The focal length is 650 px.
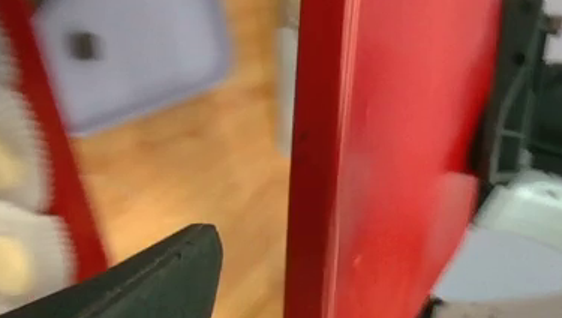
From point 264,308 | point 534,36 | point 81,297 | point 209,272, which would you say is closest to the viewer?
point 81,297

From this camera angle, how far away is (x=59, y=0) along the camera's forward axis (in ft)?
1.460

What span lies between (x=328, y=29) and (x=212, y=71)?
0.447 meters

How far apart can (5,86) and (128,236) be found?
5.99 inches

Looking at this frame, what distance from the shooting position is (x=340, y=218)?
157 mm

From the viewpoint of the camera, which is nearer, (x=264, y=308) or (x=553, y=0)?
(x=264, y=308)

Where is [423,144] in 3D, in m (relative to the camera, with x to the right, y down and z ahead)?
(0.048, -0.005, 0.212)

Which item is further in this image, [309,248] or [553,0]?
[553,0]

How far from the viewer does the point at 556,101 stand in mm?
404

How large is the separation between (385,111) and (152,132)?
1.203 ft

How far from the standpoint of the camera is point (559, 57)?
0.798 meters

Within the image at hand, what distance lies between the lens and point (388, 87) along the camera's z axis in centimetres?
17.1

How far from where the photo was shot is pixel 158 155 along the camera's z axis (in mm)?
521

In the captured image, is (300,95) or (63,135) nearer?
(300,95)

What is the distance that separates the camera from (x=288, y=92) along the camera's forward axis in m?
0.701

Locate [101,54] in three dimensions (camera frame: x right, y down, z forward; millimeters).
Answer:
(-121, -72, 474)

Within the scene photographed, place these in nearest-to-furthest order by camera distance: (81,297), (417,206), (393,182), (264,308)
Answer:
1. (81,297)
2. (393,182)
3. (417,206)
4. (264,308)

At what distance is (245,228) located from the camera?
61.8cm

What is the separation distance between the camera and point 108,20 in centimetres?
48.2

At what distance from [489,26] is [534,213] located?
232mm

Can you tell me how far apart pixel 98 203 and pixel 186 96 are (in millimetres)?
119

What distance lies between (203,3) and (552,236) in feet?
1.155

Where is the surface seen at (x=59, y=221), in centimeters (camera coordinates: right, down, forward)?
(-12.5, 3.6, 40.1)
